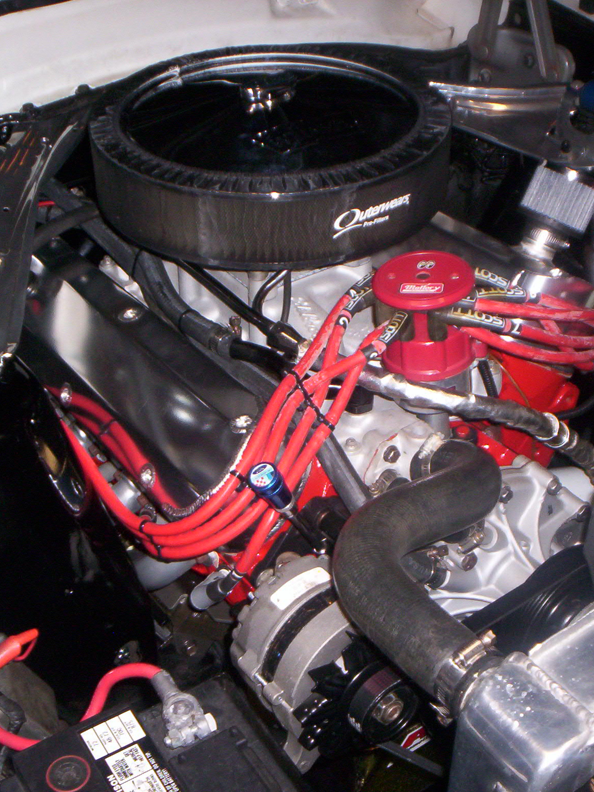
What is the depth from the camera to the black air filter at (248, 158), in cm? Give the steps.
Edges: (93, 158), (448, 158)
Real size across the line of sight ≈ 36.6 cm
Apparent size = 448 - 93 = 355 px
Focal length ≈ 1140 px
Depth = focal length · real size / apparent size = 1140 · 36.6 / 355 = 117.5 cm
